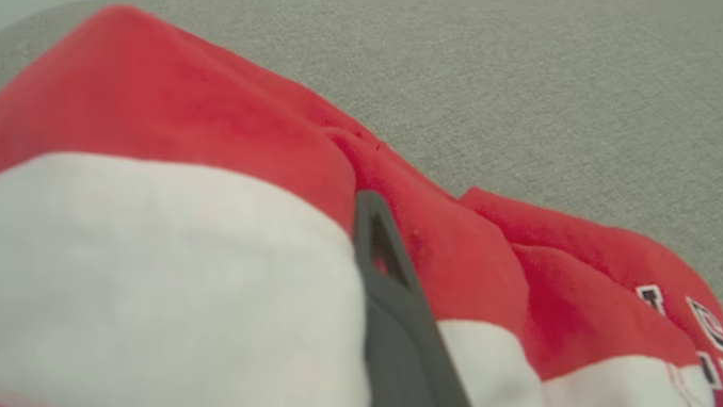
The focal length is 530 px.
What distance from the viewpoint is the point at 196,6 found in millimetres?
298

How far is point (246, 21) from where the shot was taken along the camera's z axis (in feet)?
0.940

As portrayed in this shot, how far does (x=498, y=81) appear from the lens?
27.4 cm

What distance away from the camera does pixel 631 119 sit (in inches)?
10.77

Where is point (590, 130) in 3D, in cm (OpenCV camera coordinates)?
(10.8, -3.4, 25.9)

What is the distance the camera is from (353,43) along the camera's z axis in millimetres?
280

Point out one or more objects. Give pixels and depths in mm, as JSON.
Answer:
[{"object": "seat", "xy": [703, 77], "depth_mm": 316}]

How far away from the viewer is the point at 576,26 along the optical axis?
33.3 centimetres

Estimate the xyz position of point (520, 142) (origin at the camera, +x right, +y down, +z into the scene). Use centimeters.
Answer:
(7.0, -2.7, 24.1)

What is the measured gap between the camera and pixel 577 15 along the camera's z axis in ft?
1.122

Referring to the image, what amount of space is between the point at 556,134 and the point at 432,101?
0.189ft

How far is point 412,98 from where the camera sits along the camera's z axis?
25.3cm
